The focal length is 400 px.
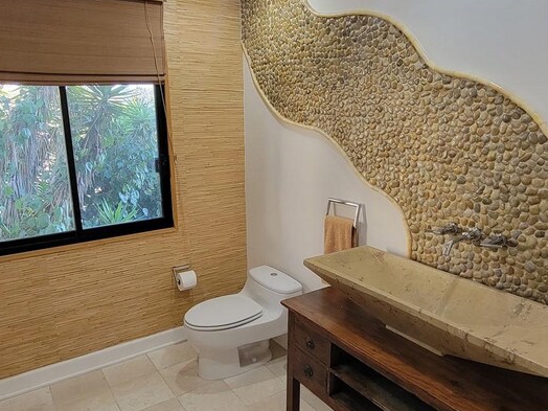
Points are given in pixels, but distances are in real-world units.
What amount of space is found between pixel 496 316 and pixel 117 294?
212 centimetres

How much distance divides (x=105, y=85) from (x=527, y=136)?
211 centimetres

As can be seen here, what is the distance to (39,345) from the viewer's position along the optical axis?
2.31 m

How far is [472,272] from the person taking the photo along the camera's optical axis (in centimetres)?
161

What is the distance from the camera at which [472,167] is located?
1.57 meters

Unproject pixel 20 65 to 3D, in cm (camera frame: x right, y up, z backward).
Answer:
(-131, 72, -200)

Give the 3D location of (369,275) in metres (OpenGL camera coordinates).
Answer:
(0.43, -0.32, -1.81)

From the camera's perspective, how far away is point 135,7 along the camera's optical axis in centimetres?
229

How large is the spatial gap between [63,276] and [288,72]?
71.2 inches

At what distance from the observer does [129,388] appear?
2328mm

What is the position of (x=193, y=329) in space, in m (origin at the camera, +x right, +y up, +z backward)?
(-0.46, -0.71, -2.23)

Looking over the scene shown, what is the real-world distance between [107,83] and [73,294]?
1.29m

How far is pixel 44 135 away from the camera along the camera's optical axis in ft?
7.30

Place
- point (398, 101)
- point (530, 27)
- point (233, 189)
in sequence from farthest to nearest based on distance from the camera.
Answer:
point (233, 189) > point (398, 101) > point (530, 27)

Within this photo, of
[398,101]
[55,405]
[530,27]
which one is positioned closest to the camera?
[530,27]

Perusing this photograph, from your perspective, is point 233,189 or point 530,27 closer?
point 530,27

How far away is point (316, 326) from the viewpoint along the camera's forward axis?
1642mm

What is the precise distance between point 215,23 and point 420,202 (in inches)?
68.8

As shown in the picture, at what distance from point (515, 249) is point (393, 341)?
55 centimetres

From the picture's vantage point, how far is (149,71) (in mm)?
2392

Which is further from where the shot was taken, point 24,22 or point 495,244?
point 24,22

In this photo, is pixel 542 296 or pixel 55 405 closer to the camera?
pixel 542 296

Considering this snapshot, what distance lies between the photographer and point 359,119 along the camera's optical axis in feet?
6.48
